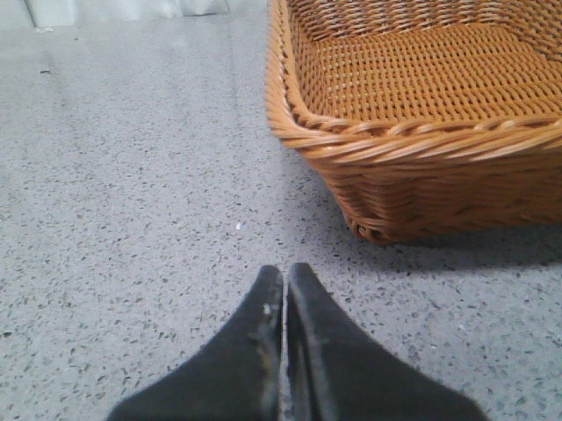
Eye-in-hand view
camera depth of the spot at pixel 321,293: 9.3cm.
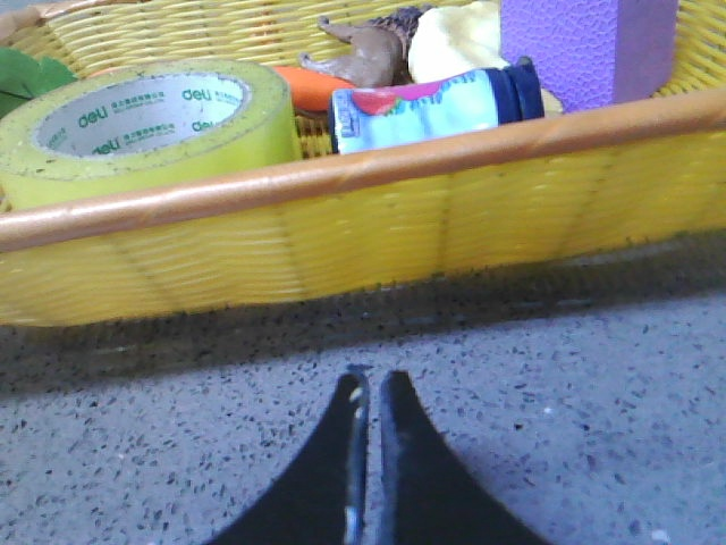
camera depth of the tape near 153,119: 25.4cm.
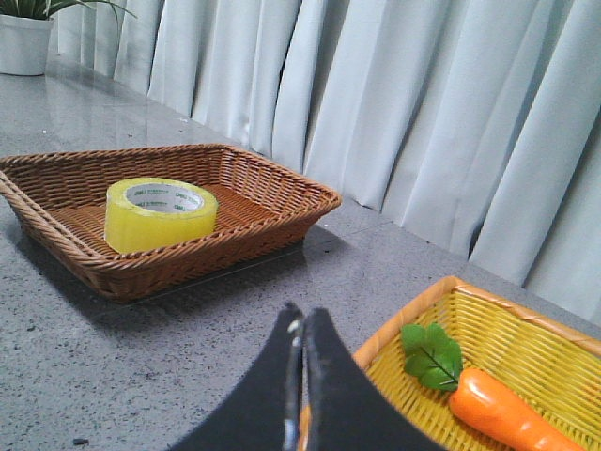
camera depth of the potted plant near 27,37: 103.1cm.
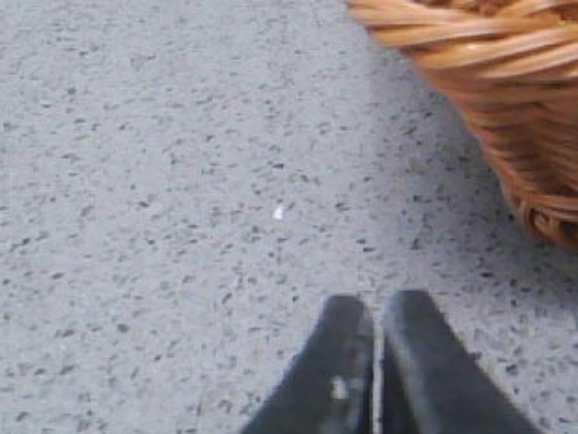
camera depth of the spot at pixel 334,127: 23.8cm.
